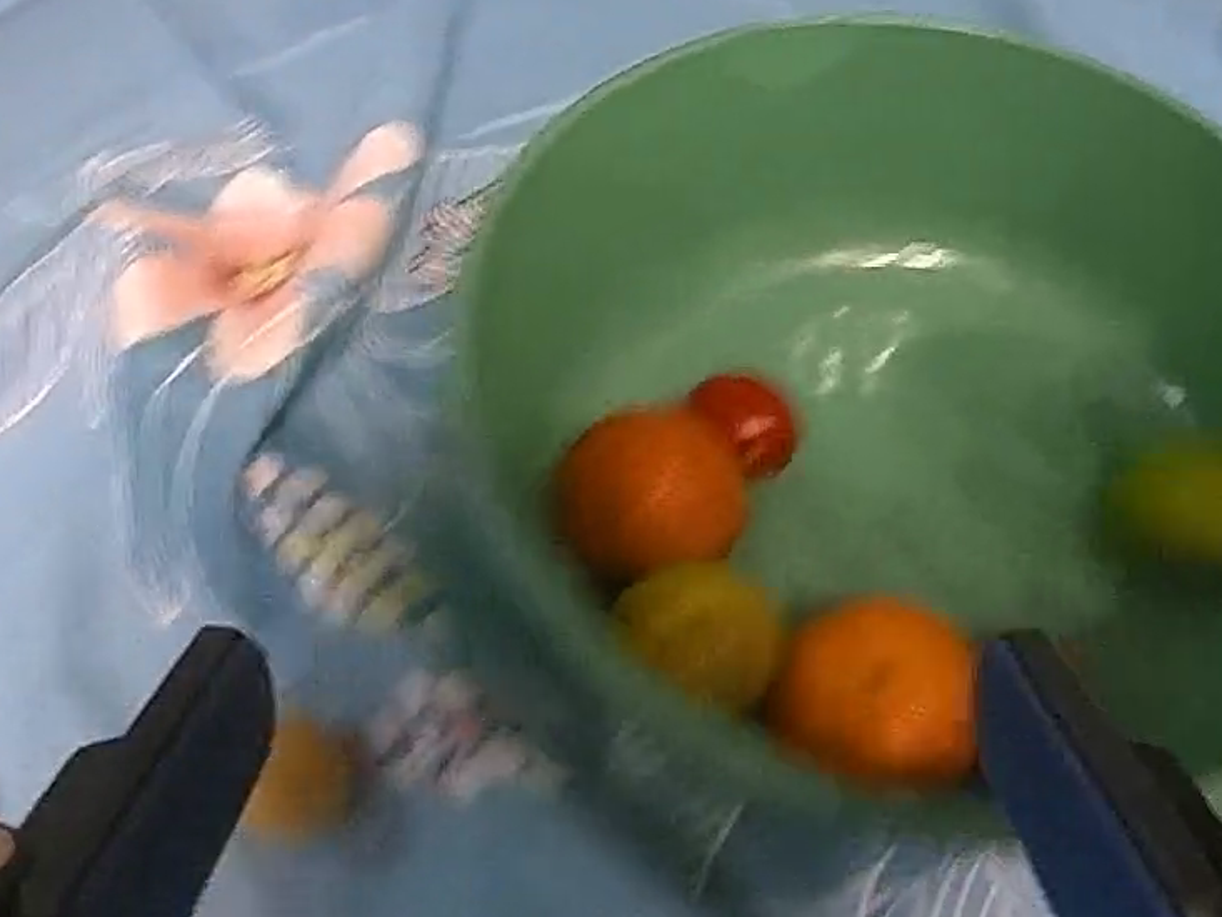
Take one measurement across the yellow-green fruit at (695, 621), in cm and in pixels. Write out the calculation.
True size ≈ 3.2 cm
Endpoints: (637, 582), (776, 675)
Apparent size = √((776 − 637)² + (675 − 582)²) = 167 px
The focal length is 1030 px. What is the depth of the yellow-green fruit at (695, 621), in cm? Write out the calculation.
Depth = focal length × true size ÷ apparent size = 1030 × 3.2 ÷ 167 = 19.7 cm
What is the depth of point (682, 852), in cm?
19.2
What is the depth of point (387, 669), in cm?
18.9
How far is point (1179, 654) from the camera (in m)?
0.20
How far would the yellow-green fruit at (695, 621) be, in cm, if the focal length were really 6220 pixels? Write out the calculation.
Depth = focal length × true size ÷ apparent size = 6220 × 3.2 ÷ 167 = 119.2 cm
